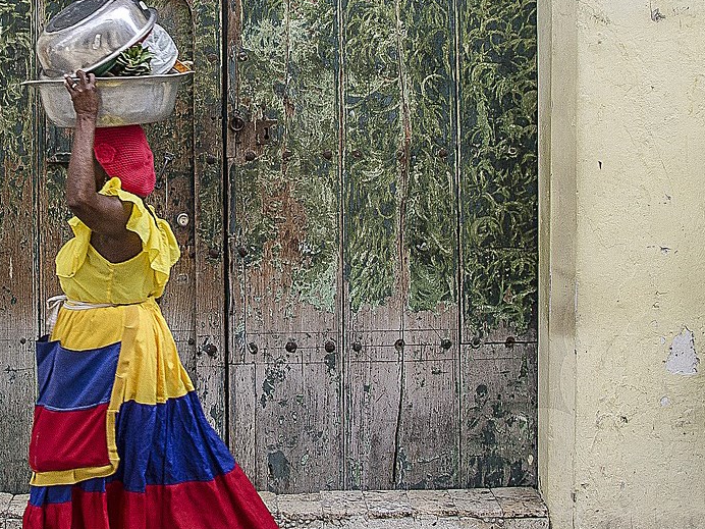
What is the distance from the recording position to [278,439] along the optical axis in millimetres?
5159

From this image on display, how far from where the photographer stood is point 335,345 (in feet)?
16.9

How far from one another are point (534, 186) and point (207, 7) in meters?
1.25

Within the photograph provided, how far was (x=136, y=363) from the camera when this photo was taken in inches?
158

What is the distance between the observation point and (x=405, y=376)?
5165mm

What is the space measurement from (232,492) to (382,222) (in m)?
1.33

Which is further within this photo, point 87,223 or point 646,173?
point 646,173

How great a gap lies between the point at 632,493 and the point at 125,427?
5.77 feet

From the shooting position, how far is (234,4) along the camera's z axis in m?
5.05

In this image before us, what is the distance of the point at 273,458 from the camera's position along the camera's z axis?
203 inches

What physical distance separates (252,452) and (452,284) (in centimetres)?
89

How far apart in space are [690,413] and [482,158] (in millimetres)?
1071

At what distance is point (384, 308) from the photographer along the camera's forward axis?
5144mm

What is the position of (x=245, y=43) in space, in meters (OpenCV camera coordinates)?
(-0.36, -0.74, 5.05)

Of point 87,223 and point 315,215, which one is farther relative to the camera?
point 315,215

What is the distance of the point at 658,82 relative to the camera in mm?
4836

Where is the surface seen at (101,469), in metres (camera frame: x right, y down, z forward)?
(-0.67, 0.54, 3.97)

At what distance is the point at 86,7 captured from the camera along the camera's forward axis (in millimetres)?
4162

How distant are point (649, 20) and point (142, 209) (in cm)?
183

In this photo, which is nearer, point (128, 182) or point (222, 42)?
point (128, 182)

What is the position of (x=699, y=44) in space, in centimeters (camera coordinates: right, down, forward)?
(108, -69, 485)
